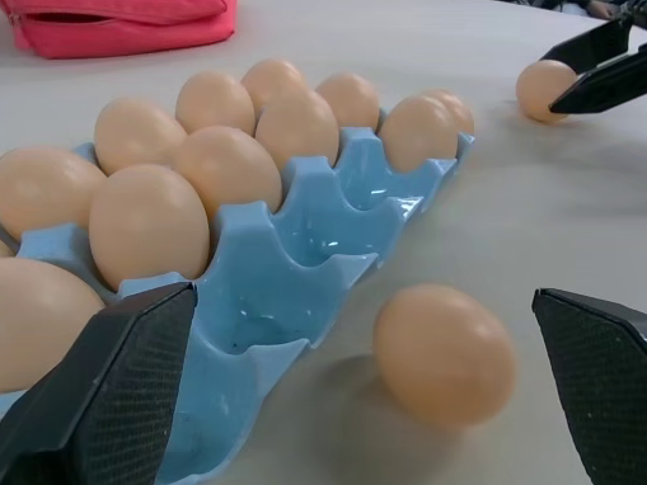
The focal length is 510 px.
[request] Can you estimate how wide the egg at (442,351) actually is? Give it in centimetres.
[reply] 4.4 centimetres
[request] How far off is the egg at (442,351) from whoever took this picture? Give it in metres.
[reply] 0.136 metres
